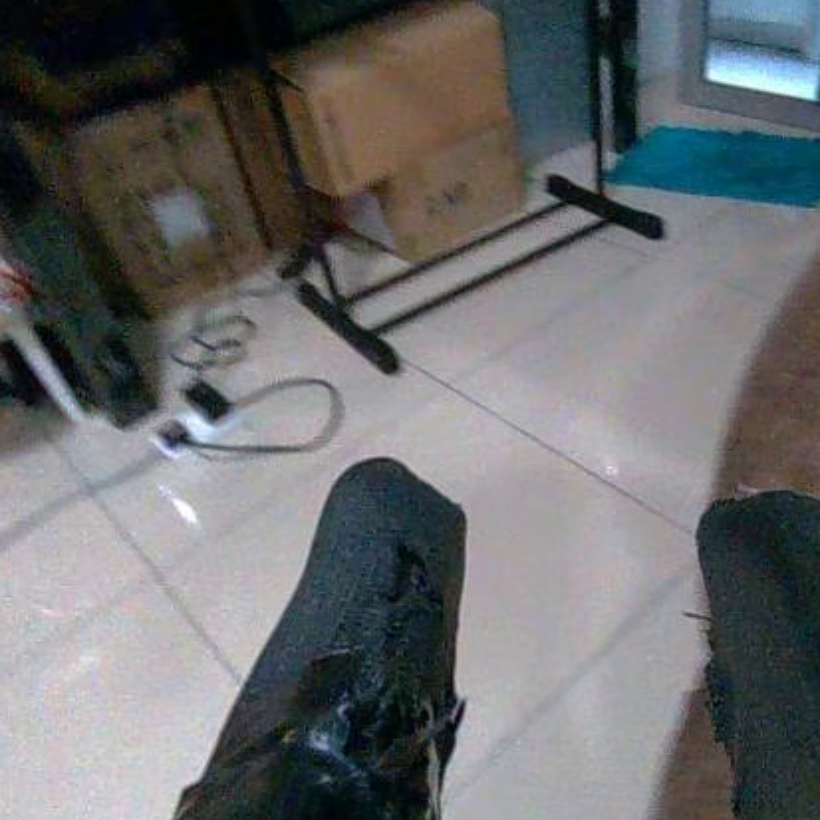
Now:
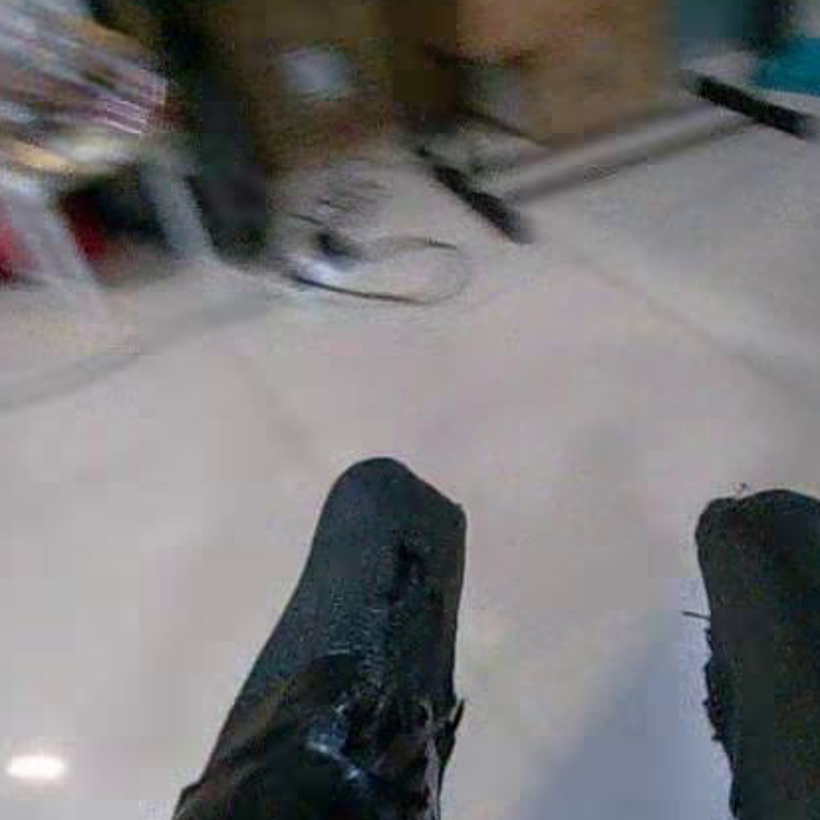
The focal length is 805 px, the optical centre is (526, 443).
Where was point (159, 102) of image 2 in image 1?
[17, 283]
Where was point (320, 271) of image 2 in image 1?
[194, 425]
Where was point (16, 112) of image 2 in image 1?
out of view
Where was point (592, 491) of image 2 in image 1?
[478, 646]
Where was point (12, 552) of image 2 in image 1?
out of view
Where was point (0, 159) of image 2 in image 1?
out of view
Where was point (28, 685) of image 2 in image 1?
out of view
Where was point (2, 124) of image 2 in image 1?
out of view
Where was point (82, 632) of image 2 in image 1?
out of view
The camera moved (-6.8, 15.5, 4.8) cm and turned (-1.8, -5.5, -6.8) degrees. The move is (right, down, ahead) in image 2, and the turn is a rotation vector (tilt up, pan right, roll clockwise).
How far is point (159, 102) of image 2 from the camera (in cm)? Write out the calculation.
Same point in image 1: (17, 283)
Lens distortion: small
With the camera's turn undone = (17, 283) rotated by (1.8, 5.5, 6.8) degrees = (138, 213)
Disparity in y = 213 - 102 = 111 px
Pixels from centre = 213 - 443 = -230 px
Depth = (focal length · move down - pixels from centre · move ahead) / disparity = (805 · 15.5 - (-230) · 4.8) / 111 = (12477.5 - (-1104)) / 111 = 13581.5 / 111 = 122.4 cm
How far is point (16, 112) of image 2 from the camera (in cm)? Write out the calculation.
Same point in image 1: out of view, so can't triangulate
Depth ≈ 111.9 cm
